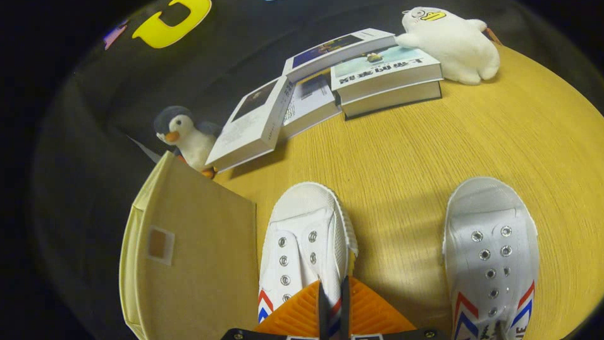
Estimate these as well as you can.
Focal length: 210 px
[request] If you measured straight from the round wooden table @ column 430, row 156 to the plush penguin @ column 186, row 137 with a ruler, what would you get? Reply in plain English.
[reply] Roughly 493mm in a straight line.
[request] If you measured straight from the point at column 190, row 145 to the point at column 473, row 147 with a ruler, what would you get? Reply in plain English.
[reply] Roughly 550mm in a straight line.
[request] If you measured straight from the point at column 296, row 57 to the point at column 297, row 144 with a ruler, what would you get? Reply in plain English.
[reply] Roughly 278mm in a straight line.
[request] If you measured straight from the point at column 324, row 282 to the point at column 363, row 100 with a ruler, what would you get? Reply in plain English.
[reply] Roughly 291mm in a straight line.
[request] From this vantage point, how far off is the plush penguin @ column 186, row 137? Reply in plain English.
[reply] 441mm, roughly.
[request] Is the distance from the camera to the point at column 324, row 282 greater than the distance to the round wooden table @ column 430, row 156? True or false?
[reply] False
